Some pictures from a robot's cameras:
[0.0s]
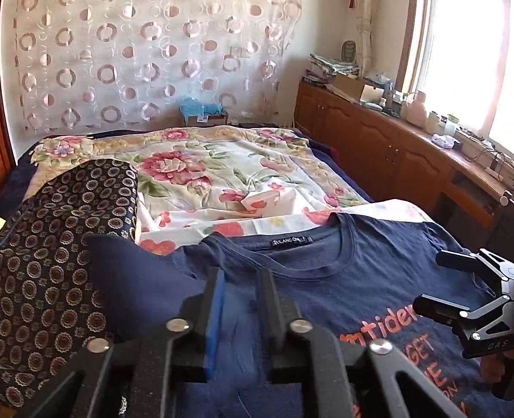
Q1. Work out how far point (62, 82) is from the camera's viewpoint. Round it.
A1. Maybe 4ft.

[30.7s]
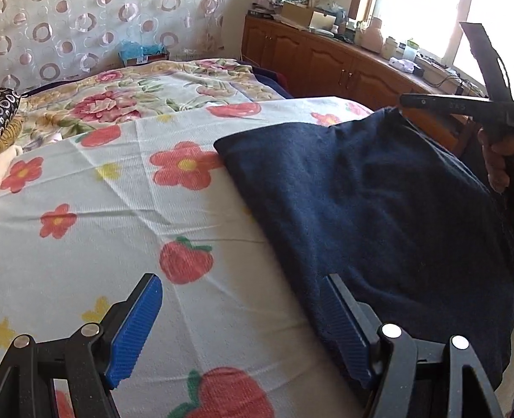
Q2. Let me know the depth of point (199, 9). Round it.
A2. It's roughly 5ft from the lens.

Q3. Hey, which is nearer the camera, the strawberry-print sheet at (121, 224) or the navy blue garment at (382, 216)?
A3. The strawberry-print sheet is nearer the lens.

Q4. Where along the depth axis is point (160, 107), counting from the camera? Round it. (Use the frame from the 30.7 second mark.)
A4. I'd say 3ft.

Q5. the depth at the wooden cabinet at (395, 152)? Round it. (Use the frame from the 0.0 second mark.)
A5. That's 5ft.

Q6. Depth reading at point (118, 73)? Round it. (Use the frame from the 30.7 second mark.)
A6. 3ft or so.

